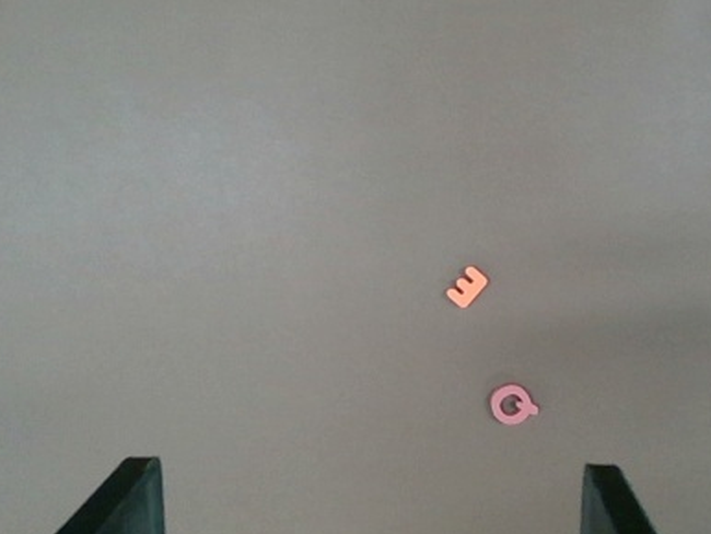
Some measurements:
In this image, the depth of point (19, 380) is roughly 24.6 inches.
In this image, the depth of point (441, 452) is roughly 23.7 inches.
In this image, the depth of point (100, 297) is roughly 24.1 inches.
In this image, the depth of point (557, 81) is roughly 22.2 inches.
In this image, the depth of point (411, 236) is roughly 23.0 inches.
